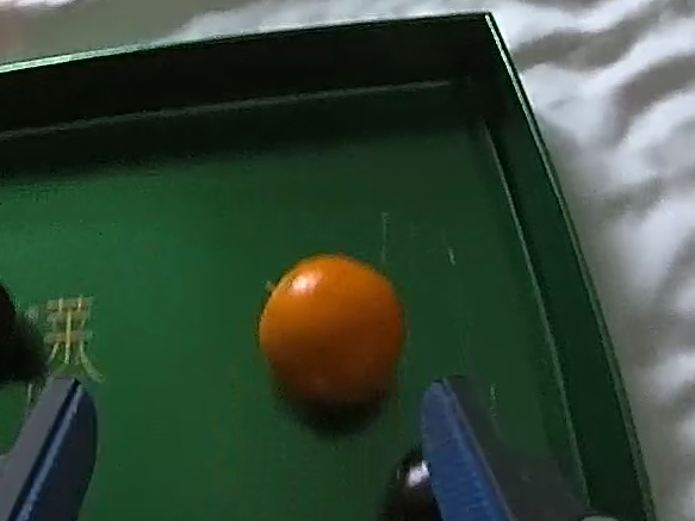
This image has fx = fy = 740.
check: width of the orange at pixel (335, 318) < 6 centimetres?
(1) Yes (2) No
1
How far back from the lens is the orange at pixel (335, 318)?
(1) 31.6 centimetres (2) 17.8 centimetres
2
